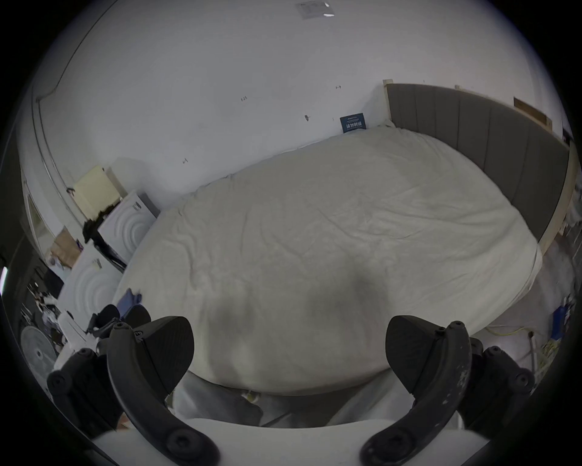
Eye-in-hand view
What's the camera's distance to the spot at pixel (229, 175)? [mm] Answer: 1151 millimetres
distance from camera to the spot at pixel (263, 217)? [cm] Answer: 60.1 centimetres
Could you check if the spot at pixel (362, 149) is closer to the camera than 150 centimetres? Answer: Yes
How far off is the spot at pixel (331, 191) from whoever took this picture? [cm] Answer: 57.5 centimetres
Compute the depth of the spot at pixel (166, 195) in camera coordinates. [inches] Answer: 52.0 inches
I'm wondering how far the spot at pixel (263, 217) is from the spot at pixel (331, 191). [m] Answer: 0.254 metres
